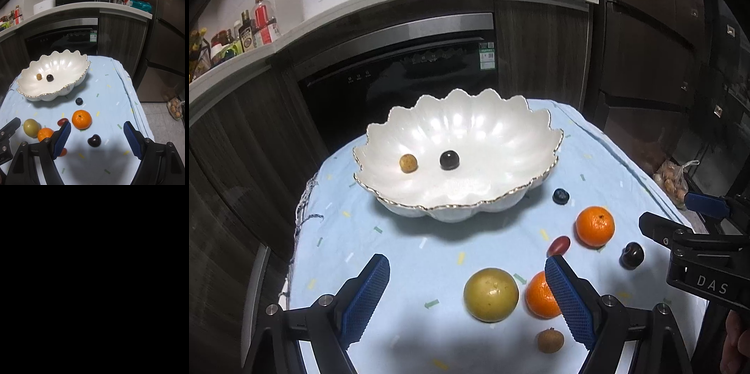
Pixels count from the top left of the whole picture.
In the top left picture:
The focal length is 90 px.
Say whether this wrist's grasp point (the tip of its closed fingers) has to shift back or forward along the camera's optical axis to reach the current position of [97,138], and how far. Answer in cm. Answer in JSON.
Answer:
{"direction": "forward", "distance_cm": 3.6}

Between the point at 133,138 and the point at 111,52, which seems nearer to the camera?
the point at 133,138

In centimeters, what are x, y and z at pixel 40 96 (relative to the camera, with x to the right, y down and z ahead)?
(-12.6, 0.8, 18.8)

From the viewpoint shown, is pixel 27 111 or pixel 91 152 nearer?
pixel 91 152

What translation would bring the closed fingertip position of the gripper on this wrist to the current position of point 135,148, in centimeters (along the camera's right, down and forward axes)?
(3.4, 1.1, -6.0)

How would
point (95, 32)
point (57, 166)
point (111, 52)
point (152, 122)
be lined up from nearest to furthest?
point (57, 166) < point (95, 32) < point (111, 52) < point (152, 122)

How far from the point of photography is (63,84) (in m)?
0.300

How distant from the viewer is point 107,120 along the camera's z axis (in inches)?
8.29

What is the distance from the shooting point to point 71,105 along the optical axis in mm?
246

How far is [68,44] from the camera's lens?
1.768ft

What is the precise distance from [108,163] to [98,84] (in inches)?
9.37

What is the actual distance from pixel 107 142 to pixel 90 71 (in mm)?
274

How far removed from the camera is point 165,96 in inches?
28.12

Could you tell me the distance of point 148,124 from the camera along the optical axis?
66.3 cm

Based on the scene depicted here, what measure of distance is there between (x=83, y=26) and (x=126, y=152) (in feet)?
2.108

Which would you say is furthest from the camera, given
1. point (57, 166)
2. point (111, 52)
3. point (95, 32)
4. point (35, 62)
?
point (111, 52)

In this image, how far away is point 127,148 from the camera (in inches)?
6.11

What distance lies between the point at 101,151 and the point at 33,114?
0.221 m

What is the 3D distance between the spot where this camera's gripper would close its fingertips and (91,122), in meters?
0.088

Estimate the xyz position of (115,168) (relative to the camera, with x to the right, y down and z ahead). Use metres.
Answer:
(0.046, 0.158, 0.128)

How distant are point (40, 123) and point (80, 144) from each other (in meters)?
0.128

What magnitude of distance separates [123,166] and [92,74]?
1.050ft

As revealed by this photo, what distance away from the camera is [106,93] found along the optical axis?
0.272 m

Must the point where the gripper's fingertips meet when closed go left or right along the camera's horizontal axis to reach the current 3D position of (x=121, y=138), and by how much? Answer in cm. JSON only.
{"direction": "right", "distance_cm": 5.8}

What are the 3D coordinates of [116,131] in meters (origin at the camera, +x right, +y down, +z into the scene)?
(0.057, 0.094, 0.187)

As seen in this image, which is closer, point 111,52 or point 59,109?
point 59,109

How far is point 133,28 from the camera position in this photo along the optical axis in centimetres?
41.8
